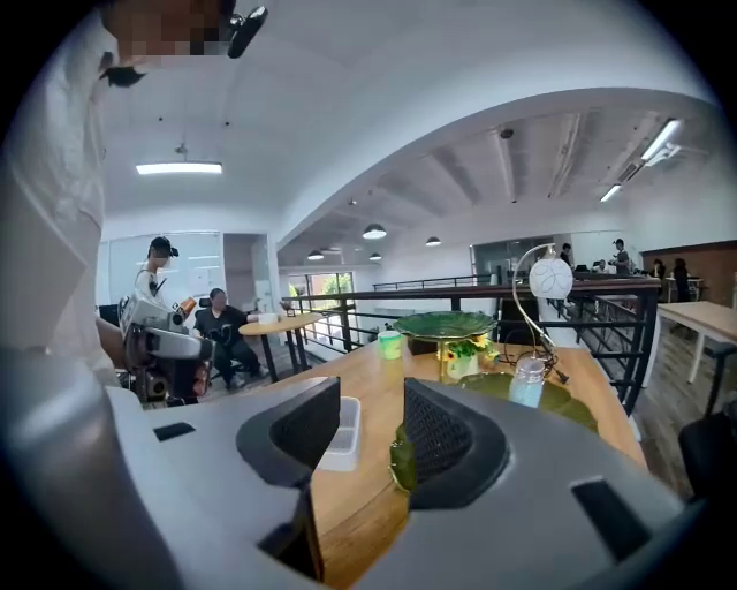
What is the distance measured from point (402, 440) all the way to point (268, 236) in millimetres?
3814

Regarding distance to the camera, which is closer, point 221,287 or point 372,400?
point 372,400

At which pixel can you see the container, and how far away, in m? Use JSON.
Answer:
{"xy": [342, 435], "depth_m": 0.288}

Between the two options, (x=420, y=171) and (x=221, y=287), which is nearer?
(x=221, y=287)

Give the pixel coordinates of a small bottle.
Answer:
(527,382)

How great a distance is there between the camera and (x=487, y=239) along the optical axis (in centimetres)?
470.8

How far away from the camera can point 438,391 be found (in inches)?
3.22

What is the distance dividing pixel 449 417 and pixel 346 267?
6510 millimetres

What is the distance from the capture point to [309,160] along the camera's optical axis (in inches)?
89.06

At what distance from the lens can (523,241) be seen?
13.450ft

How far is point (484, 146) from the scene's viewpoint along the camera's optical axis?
2456 mm

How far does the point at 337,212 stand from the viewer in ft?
15.758

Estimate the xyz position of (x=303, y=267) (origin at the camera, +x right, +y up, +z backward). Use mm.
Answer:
(-2191, 861, -5511)

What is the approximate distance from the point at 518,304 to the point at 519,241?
18.642 ft

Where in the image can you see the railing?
(344,327)

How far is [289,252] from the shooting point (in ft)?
16.964

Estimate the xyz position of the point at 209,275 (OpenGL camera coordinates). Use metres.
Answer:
(-2.829, 0.317, -2.414)

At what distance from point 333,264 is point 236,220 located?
3.702 metres

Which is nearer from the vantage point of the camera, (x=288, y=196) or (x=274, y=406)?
(x=274, y=406)

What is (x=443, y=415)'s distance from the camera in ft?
0.220
